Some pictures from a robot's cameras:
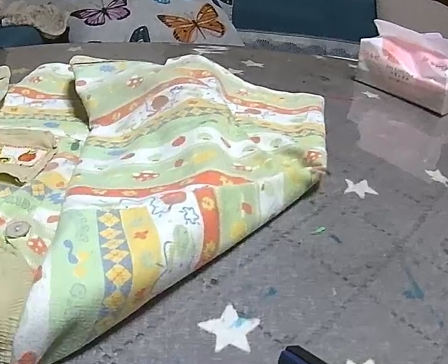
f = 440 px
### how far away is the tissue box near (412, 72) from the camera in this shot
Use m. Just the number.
0.464

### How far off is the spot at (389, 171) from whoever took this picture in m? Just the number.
0.317

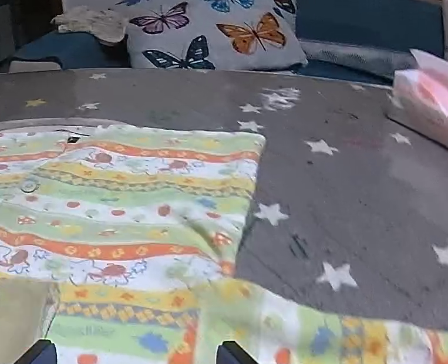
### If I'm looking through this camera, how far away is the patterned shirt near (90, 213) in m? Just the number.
0.289

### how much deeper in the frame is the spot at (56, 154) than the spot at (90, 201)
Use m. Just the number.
0.064

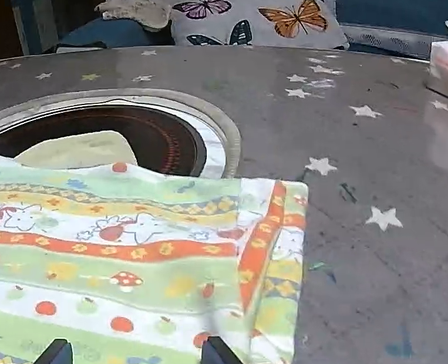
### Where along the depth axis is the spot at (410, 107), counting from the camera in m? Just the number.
0.413

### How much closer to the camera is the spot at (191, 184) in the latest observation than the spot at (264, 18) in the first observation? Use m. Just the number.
1.554

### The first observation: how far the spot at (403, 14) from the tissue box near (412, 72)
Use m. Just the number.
1.557

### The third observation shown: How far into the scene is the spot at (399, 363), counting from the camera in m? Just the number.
0.173

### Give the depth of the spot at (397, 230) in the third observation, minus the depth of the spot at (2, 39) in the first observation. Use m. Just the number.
-0.962

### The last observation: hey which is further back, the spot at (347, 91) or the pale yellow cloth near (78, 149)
spot at (347, 91)

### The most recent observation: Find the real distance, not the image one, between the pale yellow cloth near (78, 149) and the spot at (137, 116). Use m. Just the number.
0.089

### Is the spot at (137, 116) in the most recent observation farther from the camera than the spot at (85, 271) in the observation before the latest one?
Yes.

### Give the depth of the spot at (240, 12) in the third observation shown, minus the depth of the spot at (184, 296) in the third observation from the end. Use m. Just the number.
1.315

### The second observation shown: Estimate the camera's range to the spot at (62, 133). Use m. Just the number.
0.406

